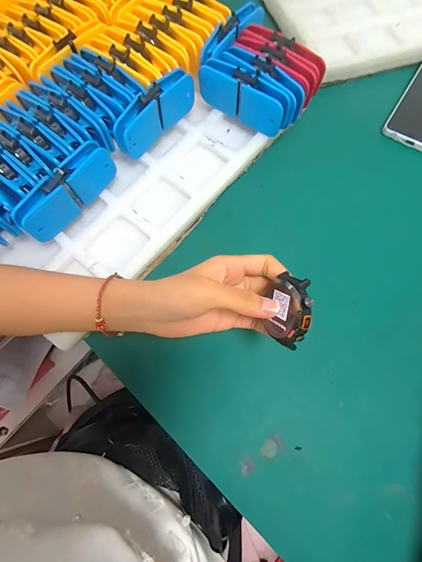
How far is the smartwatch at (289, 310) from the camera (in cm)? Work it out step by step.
Edge pixels: (292, 275), (281, 345)
True size: about 5.3 cm
Size in the image = sqrt((292 - 281)^2 + (345 - 275)^2) = 71 px
Focal length: about 280 px
Distance from the camera = focal length * true size / size in the image = 280 * 5.3 / 71 = 20.9 cm
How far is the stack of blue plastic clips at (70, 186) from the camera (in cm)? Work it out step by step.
Edge pixels: (23, 231), (109, 155)
True size: about 12.2 cm
Size in the image = sqrt((109 - 23)^2 + (231 - 155)^2) = 115 px
Distance from the camera = focal length * true size / size in the image = 280 * 12.2 / 115 = 29.7 cm
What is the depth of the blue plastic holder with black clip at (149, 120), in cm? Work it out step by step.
Edge pixels: (118, 145), (192, 77)
True size: about 11.7 cm
Size in the image = sqrt((192 - 118)^2 + (145 - 77)^2) = 100 px
Distance from the camera = focal length * true size / size in the image = 280 * 11.7 / 100 = 32.8 cm
